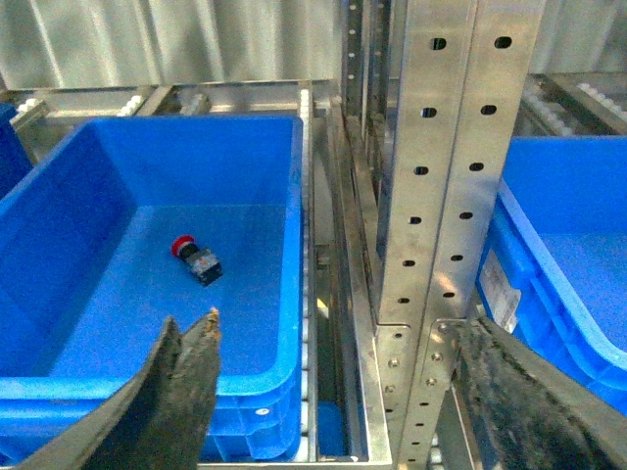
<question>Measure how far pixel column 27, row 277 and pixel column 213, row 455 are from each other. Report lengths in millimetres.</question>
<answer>About 313 mm.</answer>
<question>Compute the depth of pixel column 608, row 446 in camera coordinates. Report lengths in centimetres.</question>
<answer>I'd say 6.0 cm.</answer>
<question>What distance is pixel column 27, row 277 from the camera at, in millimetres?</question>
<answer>It's 463 mm away.</answer>
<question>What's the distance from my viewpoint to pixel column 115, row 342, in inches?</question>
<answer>Maybe 19.1 in.</answer>
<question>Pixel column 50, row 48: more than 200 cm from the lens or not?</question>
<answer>nope</answer>
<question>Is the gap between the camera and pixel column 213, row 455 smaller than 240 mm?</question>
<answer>nope</answer>
